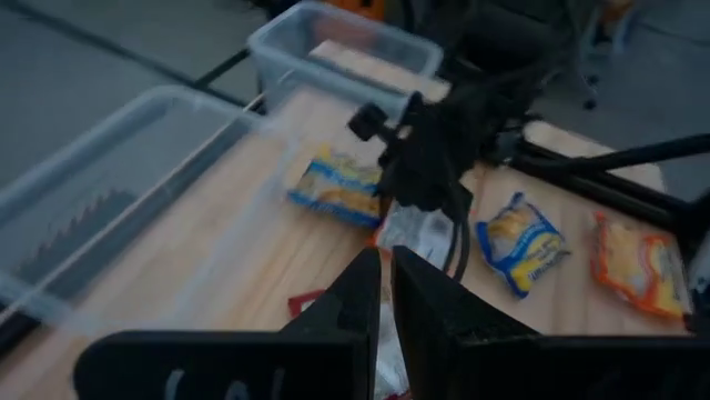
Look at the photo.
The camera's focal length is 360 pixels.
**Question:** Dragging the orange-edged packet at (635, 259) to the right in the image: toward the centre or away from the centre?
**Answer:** away from the centre

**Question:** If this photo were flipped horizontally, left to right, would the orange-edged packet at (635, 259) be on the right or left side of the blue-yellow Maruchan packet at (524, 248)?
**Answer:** left

